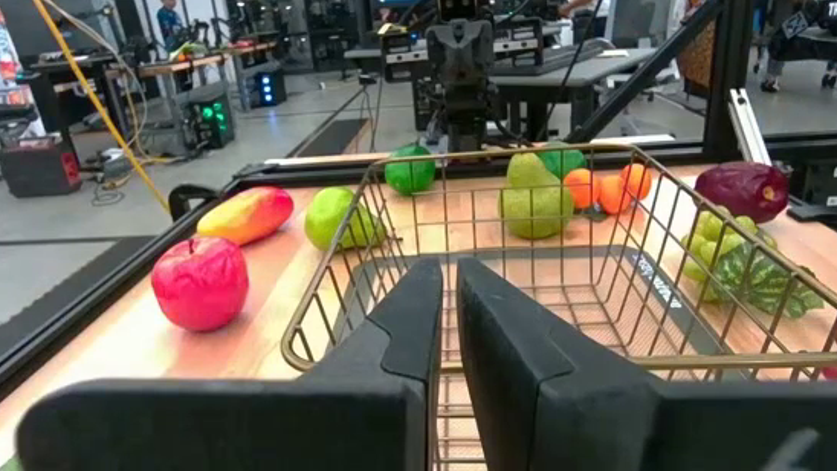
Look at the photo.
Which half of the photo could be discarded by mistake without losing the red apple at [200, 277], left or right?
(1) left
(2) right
2
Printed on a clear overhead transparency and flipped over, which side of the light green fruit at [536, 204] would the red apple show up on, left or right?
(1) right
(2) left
1
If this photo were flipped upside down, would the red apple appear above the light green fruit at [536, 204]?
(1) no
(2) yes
2
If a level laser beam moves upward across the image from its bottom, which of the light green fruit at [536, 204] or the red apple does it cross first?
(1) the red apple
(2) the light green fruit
1
